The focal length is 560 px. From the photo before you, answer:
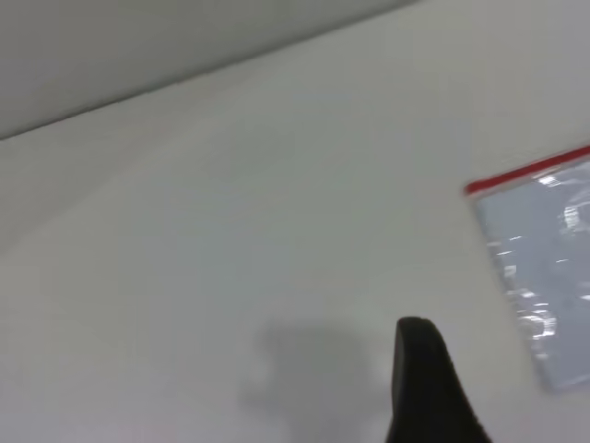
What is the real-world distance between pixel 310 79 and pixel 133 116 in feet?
0.71

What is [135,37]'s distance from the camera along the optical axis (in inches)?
23.08

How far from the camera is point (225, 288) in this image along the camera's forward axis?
630 millimetres

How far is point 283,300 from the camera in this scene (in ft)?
2.04

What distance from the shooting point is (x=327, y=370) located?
601 mm

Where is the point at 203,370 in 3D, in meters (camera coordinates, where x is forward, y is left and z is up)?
(0.612, 0.106, -0.154)

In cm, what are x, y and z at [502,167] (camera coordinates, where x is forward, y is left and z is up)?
(62.7, -22.2, 6.7)

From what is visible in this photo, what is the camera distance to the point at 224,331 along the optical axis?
619 mm

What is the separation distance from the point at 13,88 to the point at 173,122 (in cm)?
17.0

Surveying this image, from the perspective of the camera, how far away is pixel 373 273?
61.9 centimetres

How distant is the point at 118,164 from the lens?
0.67 m

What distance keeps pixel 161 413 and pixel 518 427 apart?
368mm

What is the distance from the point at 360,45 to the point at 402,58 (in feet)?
0.17

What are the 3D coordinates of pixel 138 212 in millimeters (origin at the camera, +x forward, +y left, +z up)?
(656, 188, 18)

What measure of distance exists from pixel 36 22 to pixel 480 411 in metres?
0.57

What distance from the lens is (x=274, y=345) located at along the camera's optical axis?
611 mm

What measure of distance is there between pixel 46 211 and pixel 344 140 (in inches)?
14.05

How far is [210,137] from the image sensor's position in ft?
2.19
